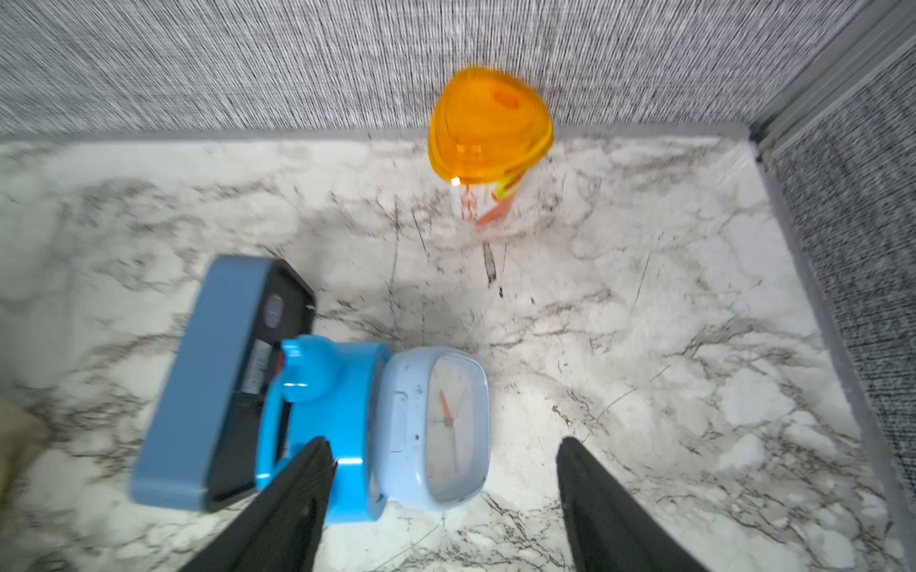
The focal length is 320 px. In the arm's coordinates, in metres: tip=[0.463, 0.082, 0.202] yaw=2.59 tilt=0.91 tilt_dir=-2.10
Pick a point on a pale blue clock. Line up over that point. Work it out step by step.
Pale blue clock: at (430, 420)
Spot straight below the gripper: (457, 451)
Offset right in the picture: about -0.015 m
Offset up in the picture: about 0.017 m
Picture right, in the arm's axes = (cos(yaw), sin(yaw)) = (cos(2.59), sin(2.59)) = (-0.852, 0.524)
Picture up, in the arm's axes = (-sin(yaw), cos(yaw)) = (-0.524, -0.852)
Move = offset right * picture right + offset up * picture up = -0.015 * (-0.852, 0.524) + 0.017 * (-0.524, -0.852) = (0.004, -0.022) m
Goal = tip + move = (0.463, 0.082) + (0.004, -0.022) = (0.467, 0.060) m
Distance to move = sqrt(0.004^2 + (-0.022)^2) = 0.022 m
Lined up already (within 0.02 m)? 0.022 >= 0.02, so no
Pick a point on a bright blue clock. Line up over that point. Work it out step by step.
Bright blue clock: at (327, 391)
Spot straight below the gripper: (457, 451)
Offset right in the picture: about -0.071 m
Offset up in the picture: about 0.030 m
Picture right, in the arm's axes = (cos(yaw), sin(yaw)) = (cos(2.59), sin(2.59)) = (-0.852, 0.524)
Picture up, in the arm's axes = (-sin(yaw), cos(yaw)) = (-0.524, -0.852)
Move = offset right * picture right + offset up * picture up = -0.071 * (-0.852, 0.524) + 0.030 * (-0.524, -0.852) = (0.045, -0.063) m
Goal = tip + move = (0.463, 0.082) + (0.045, -0.063) = (0.508, 0.019) m
Distance to move = sqrt(0.045^2 + (-0.063)^2) = 0.077 m
Lined up already (within 0.02 m)? 0.077 >= 0.02, so no
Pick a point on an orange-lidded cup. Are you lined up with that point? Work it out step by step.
Orange-lidded cup: at (488, 129)
Spot straight below the gripper: (457, 451)
Offset right in the picture: about 0.027 m
Offset up in the picture: about 0.204 m
Picture right, in the arm's axes = (cos(yaw), sin(yaw)) = (cos(2.59), sin(2.59)) = (-0.852, 0.524)
Picture up, in the arm's axes = (-sin(yaw), cos(yaw)) = (-0.524, -0.852)
Move = offset right * picture right + offset up * picture up = 0.027 * (-0.852, 0.524) + 0.204 * (-0.524, -0.852) = (-0.130, -0.160) m
Goal = tip + move = (0.463, 0.082) + (-0.130, -0.160) = (0.333, -0.078) m
Distance to move = sqrt((-0.130)^2 + (-0.160)^2) = 0.206 m
Lined up (within 0.02 m)? 0.206 >= 0.02, so no
